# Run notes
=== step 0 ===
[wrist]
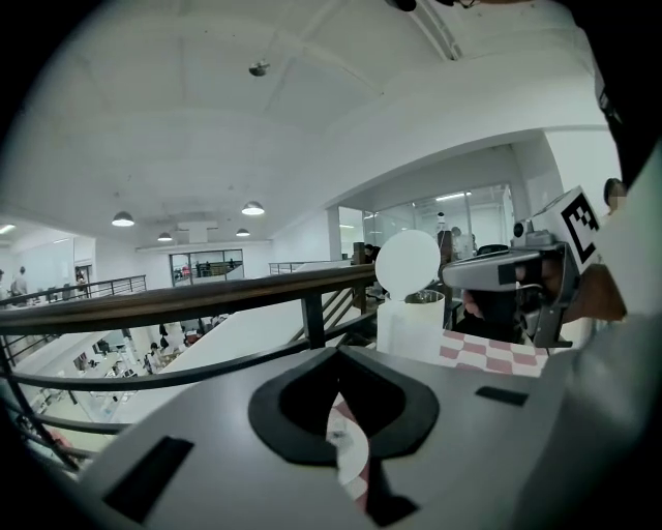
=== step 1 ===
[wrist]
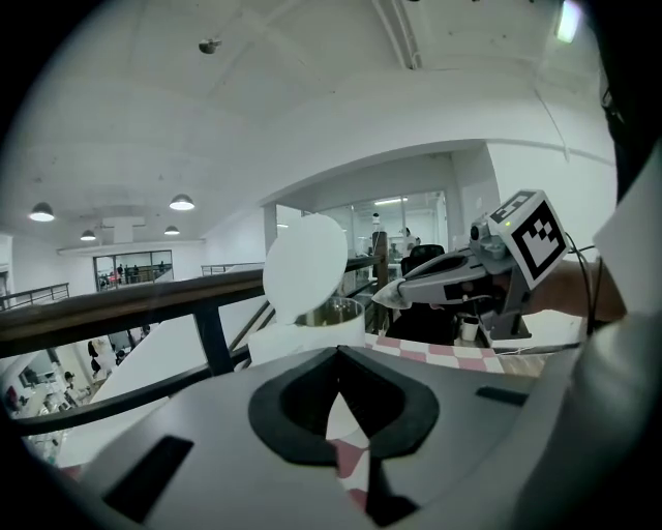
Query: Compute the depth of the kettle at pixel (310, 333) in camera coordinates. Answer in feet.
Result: It's roughly 0.6 ft from the lens.
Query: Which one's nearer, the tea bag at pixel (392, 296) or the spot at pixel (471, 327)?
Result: That's the tea bag at pixel (392, 296).
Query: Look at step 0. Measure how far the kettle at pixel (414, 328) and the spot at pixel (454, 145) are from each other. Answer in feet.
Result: 6.3 ft
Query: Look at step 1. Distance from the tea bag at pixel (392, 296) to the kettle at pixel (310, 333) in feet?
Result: Roughly 0.4 ft in a straight line.
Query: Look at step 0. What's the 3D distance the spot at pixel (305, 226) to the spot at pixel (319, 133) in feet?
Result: That's roughly 7.6 ft.
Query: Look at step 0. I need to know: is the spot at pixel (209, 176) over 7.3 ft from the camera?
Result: Yes
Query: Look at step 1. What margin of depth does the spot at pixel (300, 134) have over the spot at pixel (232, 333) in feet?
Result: It's 1.0 ft deeper.
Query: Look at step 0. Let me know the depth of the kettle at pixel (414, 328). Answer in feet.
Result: Estimated at 0.9 ft.
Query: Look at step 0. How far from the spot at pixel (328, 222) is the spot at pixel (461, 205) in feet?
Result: It comes to 9.7 ft.
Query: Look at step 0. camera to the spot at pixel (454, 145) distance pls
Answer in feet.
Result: I'd say 3.6 ft.
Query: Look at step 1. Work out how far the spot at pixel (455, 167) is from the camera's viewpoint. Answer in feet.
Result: The camera is 7.5 ft from the spot at pixel (455, 167).
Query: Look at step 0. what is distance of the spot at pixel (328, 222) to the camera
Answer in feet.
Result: Depth: 11.3 ft.
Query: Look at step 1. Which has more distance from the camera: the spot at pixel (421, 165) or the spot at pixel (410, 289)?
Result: It's the spot at pixel (421, 165).
